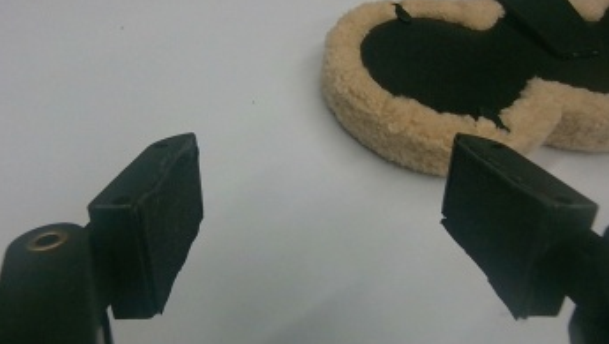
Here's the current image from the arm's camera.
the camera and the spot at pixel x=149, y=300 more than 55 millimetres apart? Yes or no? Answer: yes
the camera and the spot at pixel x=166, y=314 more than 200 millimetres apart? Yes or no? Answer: no
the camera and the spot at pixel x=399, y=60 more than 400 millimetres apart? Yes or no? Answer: no
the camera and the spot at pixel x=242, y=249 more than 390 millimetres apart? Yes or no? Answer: no
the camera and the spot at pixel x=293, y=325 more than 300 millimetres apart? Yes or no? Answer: no
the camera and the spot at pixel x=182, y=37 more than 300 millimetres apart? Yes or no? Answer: no
